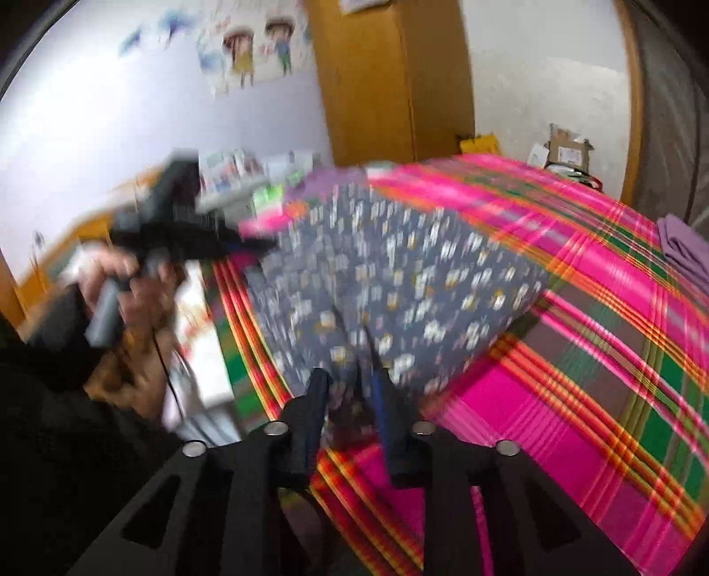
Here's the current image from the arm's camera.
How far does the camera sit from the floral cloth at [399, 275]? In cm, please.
20

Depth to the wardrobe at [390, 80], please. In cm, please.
96

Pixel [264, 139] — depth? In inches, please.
57

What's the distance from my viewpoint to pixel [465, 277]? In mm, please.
177

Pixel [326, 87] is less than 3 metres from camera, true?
yes

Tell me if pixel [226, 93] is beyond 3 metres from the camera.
no

